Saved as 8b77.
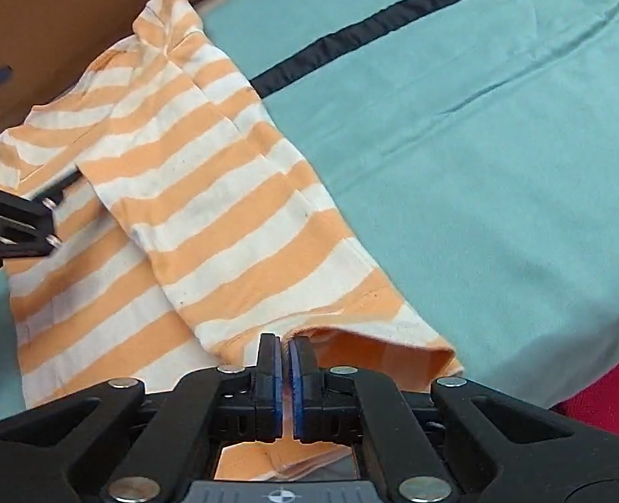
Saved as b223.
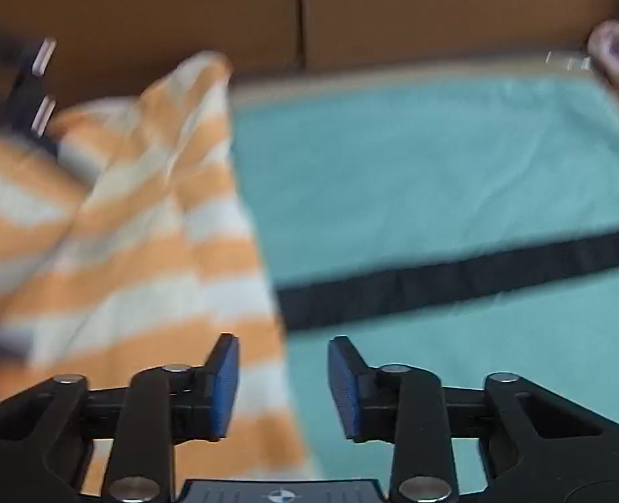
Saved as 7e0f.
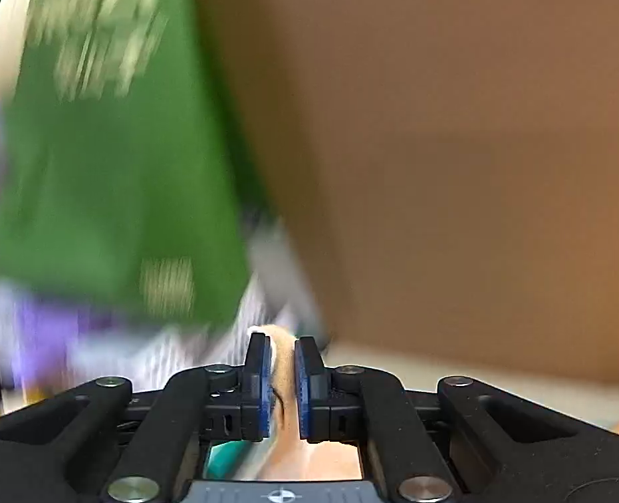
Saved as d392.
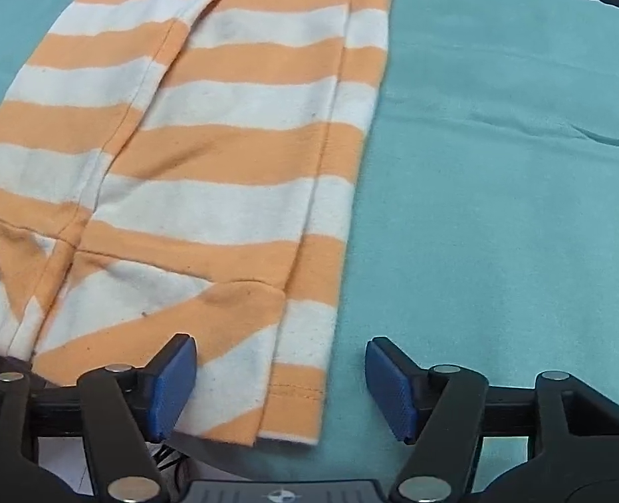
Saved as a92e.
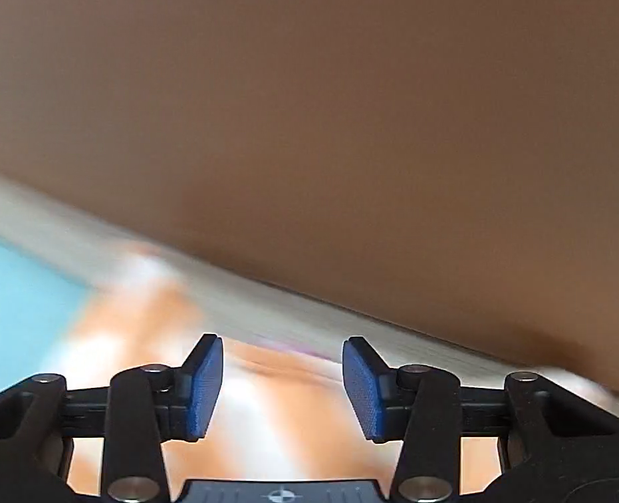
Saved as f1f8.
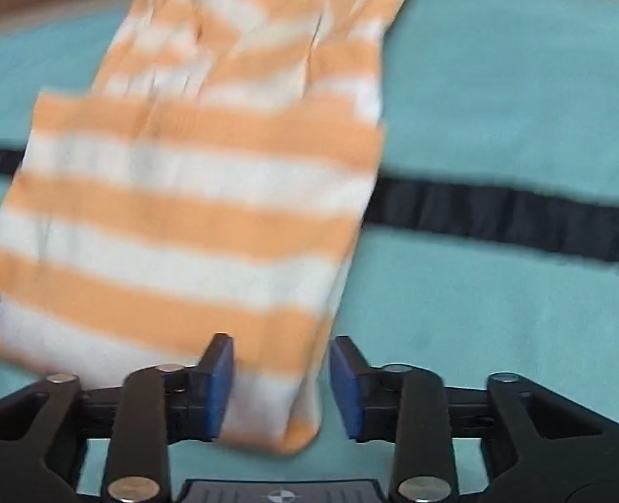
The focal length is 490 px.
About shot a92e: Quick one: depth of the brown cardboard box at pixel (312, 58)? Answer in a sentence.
The range from the camera to the brown cardboard box at pixel (312, 58) is 14.9 cm.
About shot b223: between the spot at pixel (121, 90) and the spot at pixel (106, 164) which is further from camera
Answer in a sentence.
For the spot at pixel (121, 90) versus the spot at pixel (106, 164), the deeper object is the spot at pixel (121, 90).
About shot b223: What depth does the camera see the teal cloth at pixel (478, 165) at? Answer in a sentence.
From where the picture was taken, the teal cloth at pixel (478, 165) is about 30.6 cm away.
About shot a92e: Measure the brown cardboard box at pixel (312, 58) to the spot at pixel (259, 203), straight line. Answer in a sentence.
The segment joining the brown cardboard box at pixel (312, 58) and the spot at pixel (259, 203) has a length of 7.8 cm.
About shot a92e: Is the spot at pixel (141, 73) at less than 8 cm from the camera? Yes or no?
No
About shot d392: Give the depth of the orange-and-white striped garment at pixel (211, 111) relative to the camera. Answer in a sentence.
In camera coordinates, the orange-and-white striped garment at pixel (211, 111) has a depth of 19.8 cm.
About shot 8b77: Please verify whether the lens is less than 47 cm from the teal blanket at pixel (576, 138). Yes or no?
Yes
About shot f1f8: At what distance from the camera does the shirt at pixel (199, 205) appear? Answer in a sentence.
Measured from the camera, the shirt at pixel (199, 205) is 21.7 cm away.
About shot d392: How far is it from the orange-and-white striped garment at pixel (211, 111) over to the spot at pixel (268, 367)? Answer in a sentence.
In the real scene, the orange-and-white striped garment at pixel (211, 111) and the spot at pixel (268, 367) are separated by 10.9 cm, point to point.
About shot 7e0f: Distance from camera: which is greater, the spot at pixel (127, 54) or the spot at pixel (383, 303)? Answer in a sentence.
Of the spot at pixel (127, 54) and the spot at pixel (383, 303), the one with the larger depth is the spot at pixel (383, 303).
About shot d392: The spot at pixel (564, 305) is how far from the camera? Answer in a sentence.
Looking through the camera, the spot at pixel (564, 305) is about 16.1 cm away.
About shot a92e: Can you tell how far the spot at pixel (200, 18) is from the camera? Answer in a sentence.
From where the picture was taken, the spot at pixel (200, 18) is about 15.5 cm away.
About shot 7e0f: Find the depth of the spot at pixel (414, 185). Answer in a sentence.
Looking through the camera, the spot at pixel (414, 185) is about 36.1 cm away.
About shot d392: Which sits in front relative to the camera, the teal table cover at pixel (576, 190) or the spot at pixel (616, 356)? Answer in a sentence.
Looking at the teal table cover at pixel (576, 190) and the spot at pixel (616, 356), what sits nearer the lens is the spot at pixel (616, 356).
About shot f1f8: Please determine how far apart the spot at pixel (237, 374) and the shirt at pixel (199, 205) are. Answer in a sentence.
A string stretched from the spot at pixel (237, 374) to the shirt at pixel (199, 205) would measure 7.9 cm.
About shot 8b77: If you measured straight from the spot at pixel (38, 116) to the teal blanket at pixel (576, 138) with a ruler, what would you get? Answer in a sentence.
The distance from the spot at pixel (38, 116) to the teal blanket at pixel (576, 138) is 47.1 cm.
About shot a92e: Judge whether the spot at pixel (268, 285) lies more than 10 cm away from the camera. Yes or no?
Yes
